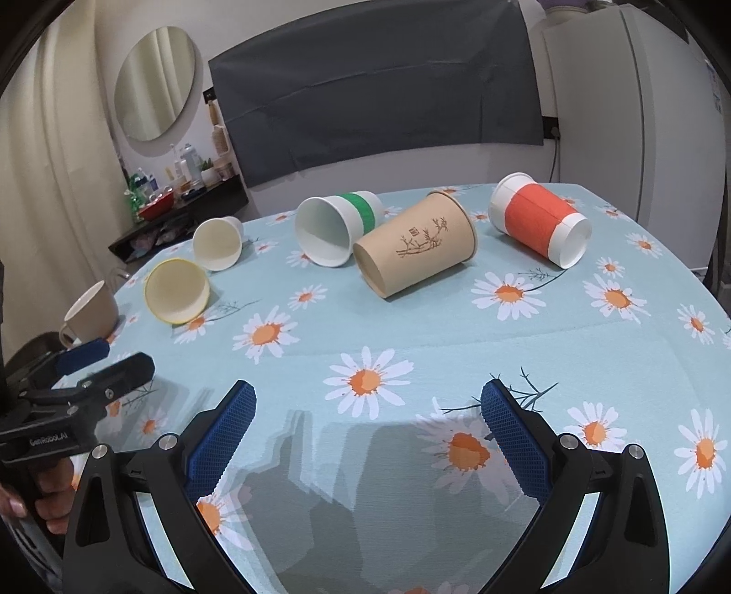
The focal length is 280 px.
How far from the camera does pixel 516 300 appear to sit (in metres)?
0.195

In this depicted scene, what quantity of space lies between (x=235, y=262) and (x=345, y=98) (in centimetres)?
75.6

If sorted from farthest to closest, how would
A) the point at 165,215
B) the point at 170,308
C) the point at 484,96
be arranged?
the point at 165,215 → the point at 484,96 → the point at 170,308

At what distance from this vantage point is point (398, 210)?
0.392 m

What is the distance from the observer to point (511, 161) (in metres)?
0.811

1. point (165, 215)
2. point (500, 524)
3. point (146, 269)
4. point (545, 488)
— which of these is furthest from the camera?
point (165, 215)

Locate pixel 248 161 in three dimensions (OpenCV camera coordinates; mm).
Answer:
(-459, -561, 938)

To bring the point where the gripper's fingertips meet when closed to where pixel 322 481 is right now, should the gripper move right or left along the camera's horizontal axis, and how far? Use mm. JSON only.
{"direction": "left", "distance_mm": 22}

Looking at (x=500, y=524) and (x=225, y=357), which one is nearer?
(x=500, y=524)

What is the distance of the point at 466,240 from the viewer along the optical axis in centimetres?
21.0

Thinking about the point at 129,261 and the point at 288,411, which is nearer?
the point at 288,411

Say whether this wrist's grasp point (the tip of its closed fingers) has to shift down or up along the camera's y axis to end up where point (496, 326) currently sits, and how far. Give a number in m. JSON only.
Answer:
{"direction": "up", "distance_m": 0.020}

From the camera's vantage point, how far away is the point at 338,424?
148 millimetres

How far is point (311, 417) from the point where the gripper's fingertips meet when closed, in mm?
52

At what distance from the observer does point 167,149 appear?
876 millimetres

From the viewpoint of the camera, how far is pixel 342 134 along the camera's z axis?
33.14 inches

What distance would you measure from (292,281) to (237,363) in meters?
0.111

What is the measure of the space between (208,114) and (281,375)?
116.5 centimetres

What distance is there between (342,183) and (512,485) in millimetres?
1019

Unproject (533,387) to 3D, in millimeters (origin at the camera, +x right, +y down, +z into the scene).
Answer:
(97, 48, 136)

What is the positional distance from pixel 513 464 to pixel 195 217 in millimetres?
982

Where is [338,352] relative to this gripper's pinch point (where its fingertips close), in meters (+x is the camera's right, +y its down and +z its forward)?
(-0.020, -0.003, 0.065)

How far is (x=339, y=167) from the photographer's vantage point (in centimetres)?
92.2

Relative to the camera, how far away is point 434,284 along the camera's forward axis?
0.233 m

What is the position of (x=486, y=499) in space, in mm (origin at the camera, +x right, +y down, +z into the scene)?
(56, 90, 97)

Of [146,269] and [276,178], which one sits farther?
[276,178]

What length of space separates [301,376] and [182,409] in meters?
0.104
